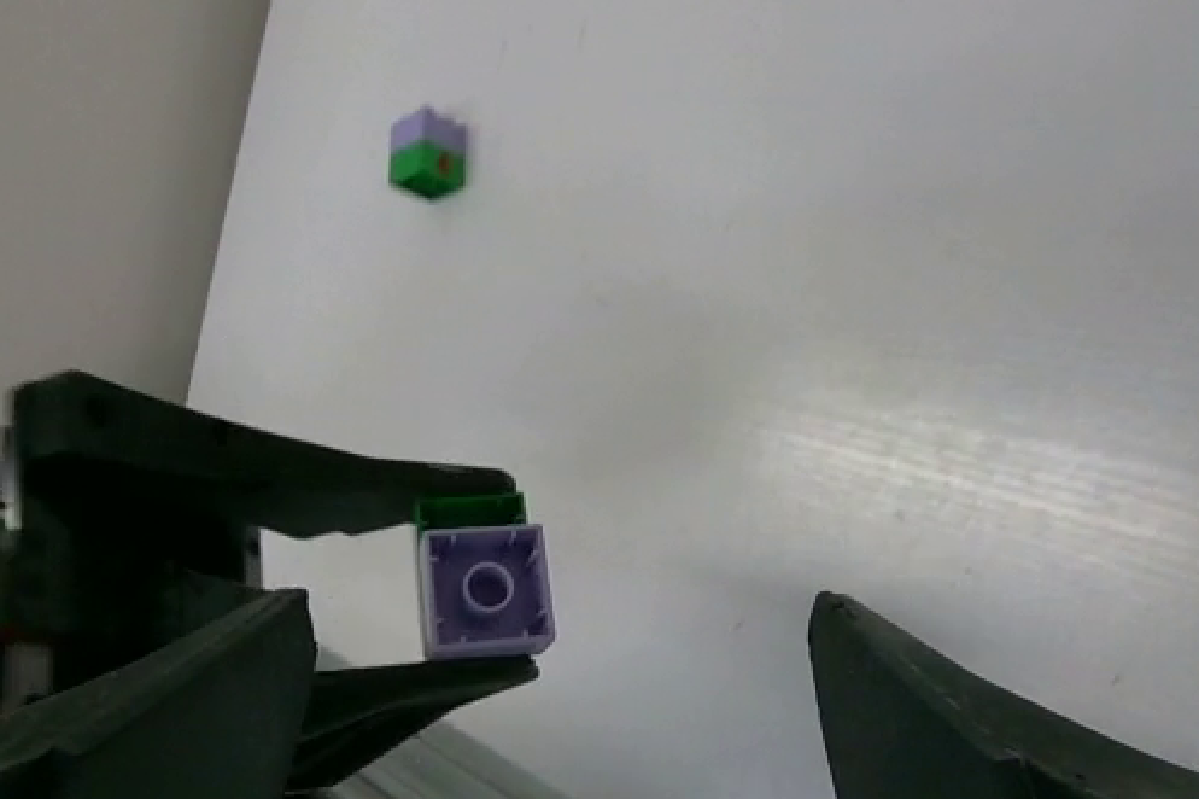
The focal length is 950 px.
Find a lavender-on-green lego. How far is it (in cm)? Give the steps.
Location: (486, 595)
Edge pixels: (420, 596), (547, 588)
Span in pixels = √((547 - 420)² + (596 - 588)²) = 127 px
Actual span ≈ 3.3 cm
Depth = focal length × actual span / span in pixels = 950 × 3.3 / 127 = 24.7 cm
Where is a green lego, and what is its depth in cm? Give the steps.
Location: (425, 170)
Edge pixels: (392, 155), (461, 184)
Span in pixels = √((461 - 392)² + (184 - 155)²) = 75 px
Actual span ≈ 4.3 cm
Depth = focal length × actual span / span in pixels = 950 × 4.3 / 75 = 54.5 cm
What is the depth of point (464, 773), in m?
0.512
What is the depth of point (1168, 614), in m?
0.299
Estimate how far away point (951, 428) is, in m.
0.352
